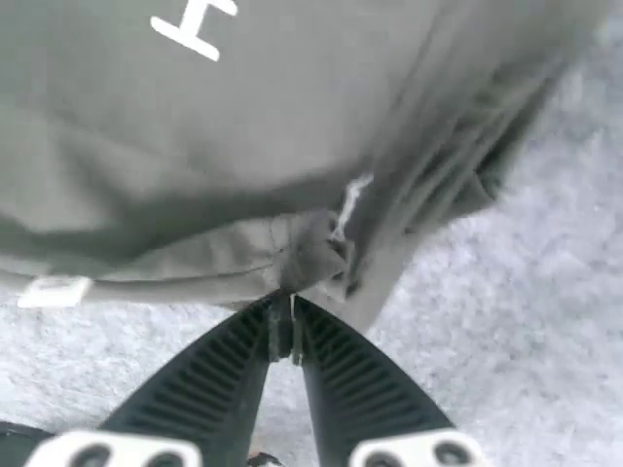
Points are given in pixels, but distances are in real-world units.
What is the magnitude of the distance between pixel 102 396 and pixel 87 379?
0.01 metres

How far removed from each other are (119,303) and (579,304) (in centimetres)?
20.4

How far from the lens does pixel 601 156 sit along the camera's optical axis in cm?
15.0

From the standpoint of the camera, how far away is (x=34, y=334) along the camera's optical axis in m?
0.22

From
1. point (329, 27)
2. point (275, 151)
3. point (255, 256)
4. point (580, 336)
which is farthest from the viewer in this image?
point (580, 336)

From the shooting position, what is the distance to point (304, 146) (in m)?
0.15

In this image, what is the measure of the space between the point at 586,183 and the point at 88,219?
0.18 meters

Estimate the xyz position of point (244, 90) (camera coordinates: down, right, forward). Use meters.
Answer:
(-0.044, -0.024, 0.136)

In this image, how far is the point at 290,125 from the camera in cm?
14.2

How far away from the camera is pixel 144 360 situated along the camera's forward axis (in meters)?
0.23

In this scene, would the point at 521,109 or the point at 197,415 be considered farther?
the point at 521,109

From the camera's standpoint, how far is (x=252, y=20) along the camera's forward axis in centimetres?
12.6

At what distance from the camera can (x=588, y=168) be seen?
15.3 cm

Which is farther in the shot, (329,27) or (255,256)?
(255,256)

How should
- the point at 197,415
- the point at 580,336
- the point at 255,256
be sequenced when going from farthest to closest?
1. the point at 580,336
2. the point at 255,256
3. the point at 197,415

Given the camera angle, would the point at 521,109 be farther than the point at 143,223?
No

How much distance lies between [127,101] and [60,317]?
12.7cm

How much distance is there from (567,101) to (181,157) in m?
0.13

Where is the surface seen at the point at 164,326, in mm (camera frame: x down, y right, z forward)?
(44, -75, 211)

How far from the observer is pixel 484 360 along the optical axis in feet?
0.69

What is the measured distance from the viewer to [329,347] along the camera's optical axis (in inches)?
4.23

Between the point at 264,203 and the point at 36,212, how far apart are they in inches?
3.29

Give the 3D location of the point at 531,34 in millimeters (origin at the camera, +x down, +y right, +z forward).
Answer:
(-57, 60, 126)
